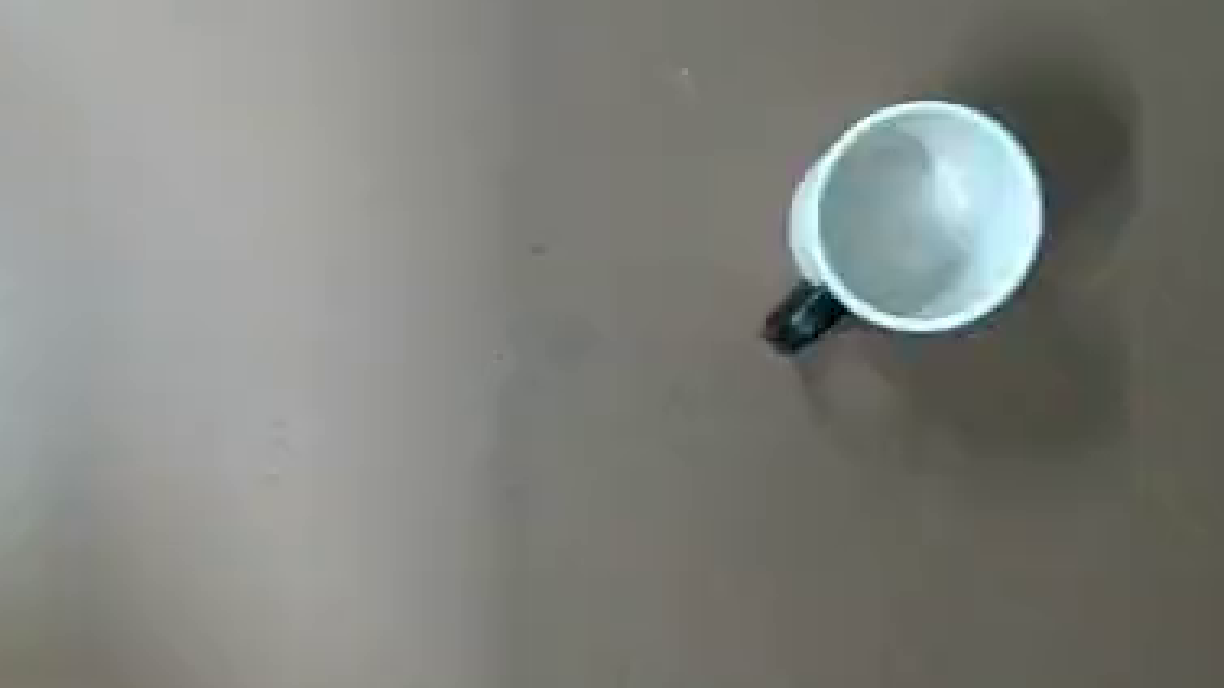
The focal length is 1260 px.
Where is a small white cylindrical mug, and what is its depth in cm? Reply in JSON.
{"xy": [913, 219], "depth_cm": 59.6}
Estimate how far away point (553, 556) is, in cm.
62.3
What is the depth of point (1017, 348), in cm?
60.0
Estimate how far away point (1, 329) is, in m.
0.635
